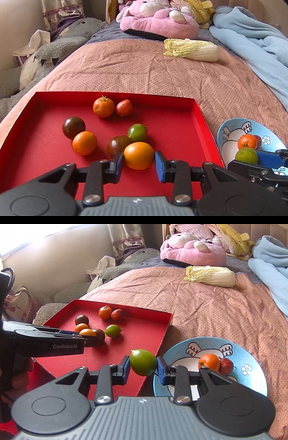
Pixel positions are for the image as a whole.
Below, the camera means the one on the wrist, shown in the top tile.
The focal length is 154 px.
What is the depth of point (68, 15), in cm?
107.5
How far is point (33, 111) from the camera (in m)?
0.256
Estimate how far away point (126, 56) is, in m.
0.461
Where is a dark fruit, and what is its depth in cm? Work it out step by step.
Pixel: (118, 146)
Edge pixels: (107, 152), (129, 136)
Size in the image = sqrt((129 - 107)^2 + (152 - 136)^2) = 27 px
True size: about 3.7 cm
Depth = focal length * true size / size in the image = 154 * 3.7 / 27 = 21.1 cm
